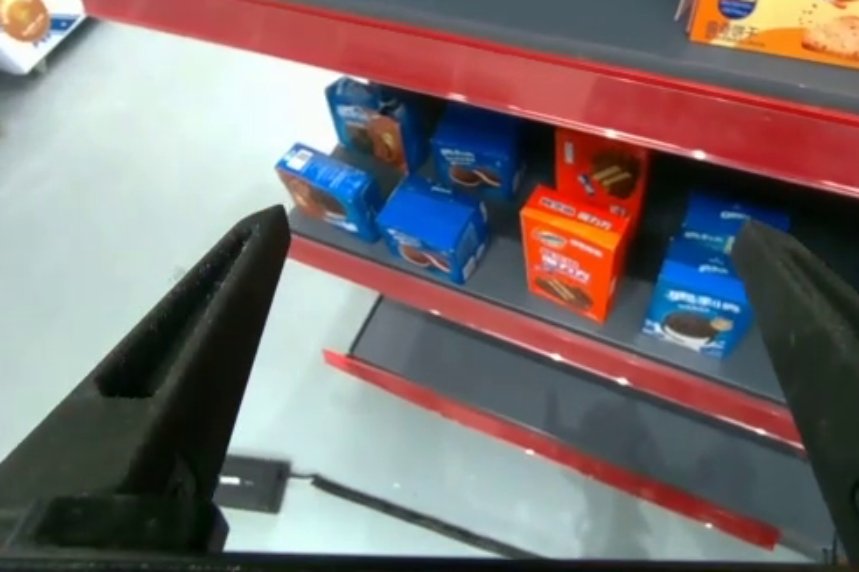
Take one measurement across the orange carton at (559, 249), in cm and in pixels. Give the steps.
Actual size ≈ 10.6 cm
Edges: (523, 235), (619, 272)
Size in pixels = √((619 - 523)² + (272 - 235)²) = 103 px
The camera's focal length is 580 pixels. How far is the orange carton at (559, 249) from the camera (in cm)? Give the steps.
Distance from the camera = focal length · actual size / size in pixels = 580 · 10.6 / 103 = 59.7 cm
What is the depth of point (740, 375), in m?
0.64
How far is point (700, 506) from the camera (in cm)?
98.1
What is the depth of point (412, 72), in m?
0.38
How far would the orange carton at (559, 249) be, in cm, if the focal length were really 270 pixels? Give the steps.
Distance from the camera = focal length · actual size / size in pixels = 270 · 10.6 / 103 = 27.8 cm
